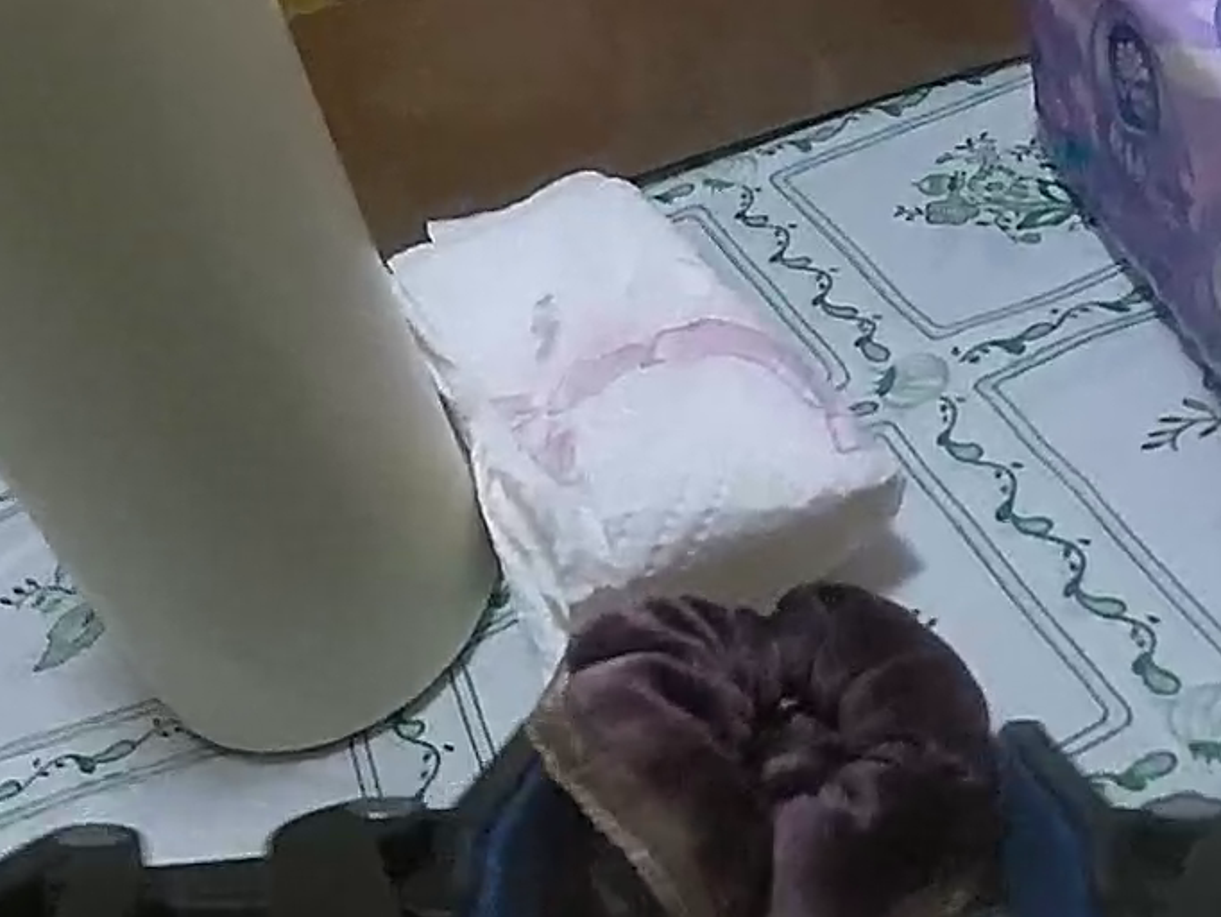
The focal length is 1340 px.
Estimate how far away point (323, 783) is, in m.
0.192
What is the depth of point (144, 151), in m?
0.145
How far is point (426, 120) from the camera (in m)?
0.275
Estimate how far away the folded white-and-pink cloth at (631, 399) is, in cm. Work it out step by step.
Real span: about 5.6 cm
Edge pixels: (472, 461), (794, 337)
Apparent span = sqrt((794 - 472)^2 + (461 - 337)^2) = 345 px
Distance from the camera = focal length * real span / apparent span = 1340 * 5.6 / 345 = 21.8 cm
